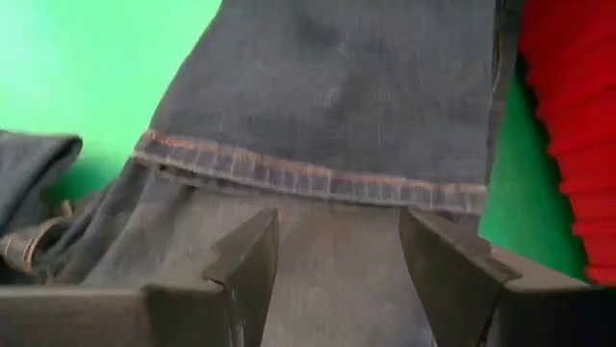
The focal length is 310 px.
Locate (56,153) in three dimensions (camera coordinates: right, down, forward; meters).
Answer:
(-0.141, -0.012, 0.173)

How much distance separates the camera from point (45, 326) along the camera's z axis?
0.117 ft

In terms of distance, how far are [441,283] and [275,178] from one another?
130mm

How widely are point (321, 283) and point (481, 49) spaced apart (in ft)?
0.666

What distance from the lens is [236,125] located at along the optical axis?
196 millimetres

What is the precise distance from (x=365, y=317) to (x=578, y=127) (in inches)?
8.24

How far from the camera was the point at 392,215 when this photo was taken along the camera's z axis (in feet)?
0.710

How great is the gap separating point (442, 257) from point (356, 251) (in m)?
0.135

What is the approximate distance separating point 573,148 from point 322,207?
199 millimetres

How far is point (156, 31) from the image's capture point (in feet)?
0.760

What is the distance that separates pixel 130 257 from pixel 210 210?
0.166 feet

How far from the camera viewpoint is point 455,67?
22.0 cm

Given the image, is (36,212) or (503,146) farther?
(503,146)

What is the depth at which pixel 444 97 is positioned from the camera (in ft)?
0.701

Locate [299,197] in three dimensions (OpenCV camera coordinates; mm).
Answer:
(-5, 14, 201)

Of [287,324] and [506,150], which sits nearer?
[287,324]

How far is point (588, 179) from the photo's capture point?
0.740 feet

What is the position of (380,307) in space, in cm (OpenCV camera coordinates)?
(4.8, 8.7, 20.4)

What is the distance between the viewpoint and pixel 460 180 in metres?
0.196

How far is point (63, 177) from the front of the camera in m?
0.197
